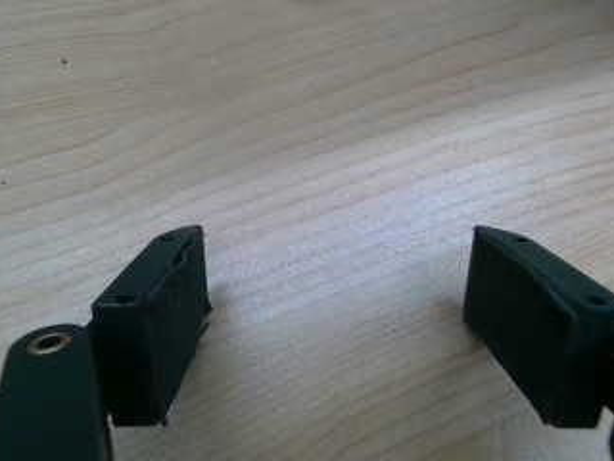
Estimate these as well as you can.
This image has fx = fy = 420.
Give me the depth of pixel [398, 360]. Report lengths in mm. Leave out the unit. 102
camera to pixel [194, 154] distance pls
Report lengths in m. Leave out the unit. 0.132
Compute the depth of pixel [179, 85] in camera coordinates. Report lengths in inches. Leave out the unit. 5.8
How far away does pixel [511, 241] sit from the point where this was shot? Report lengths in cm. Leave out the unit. 8.4
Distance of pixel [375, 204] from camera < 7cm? no
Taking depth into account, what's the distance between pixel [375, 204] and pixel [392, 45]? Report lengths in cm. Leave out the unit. 7.3
